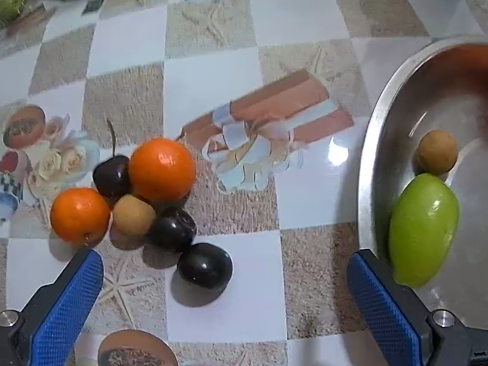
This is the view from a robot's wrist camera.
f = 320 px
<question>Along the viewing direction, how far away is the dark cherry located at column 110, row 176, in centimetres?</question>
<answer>The camera is 18.0 centimetres from the dark cherry located at column 110, row 176.</answer>
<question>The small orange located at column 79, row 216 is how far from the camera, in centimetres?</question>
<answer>The small orange located at column 79, row 216 sits about 16.3 centimetres away.</answer>
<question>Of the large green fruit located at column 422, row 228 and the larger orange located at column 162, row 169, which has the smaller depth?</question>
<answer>Should be the large green fruit.</answer>
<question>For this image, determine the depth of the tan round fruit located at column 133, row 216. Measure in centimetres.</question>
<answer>Approximately 16.8 centimetres.</answer>
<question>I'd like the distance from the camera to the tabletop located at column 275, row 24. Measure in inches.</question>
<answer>It's about 8.4 inches away.</answer>
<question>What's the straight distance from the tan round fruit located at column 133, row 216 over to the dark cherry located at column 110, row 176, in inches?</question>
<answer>I get 1.2 inches.</answer>
